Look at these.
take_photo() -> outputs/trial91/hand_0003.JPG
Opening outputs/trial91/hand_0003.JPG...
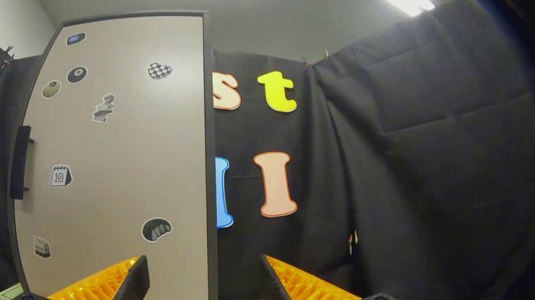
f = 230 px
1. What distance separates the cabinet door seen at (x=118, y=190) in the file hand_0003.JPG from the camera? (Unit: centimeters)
27.6
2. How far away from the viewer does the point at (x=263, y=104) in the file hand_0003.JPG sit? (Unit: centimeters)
119.5
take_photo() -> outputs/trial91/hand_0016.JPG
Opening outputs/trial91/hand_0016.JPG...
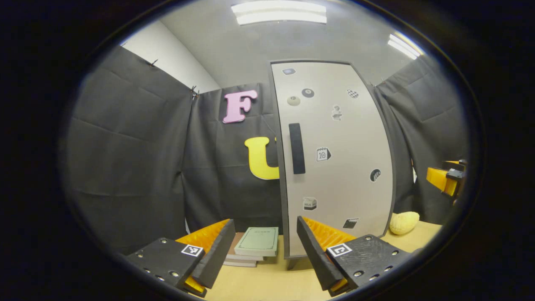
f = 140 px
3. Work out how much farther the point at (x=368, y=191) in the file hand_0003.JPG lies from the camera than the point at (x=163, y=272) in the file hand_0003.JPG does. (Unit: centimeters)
56.2
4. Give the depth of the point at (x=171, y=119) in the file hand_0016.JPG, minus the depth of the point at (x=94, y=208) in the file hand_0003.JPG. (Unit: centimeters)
59.4
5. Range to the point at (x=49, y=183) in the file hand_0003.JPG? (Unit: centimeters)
22.9
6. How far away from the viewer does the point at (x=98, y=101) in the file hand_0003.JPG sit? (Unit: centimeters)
29.7
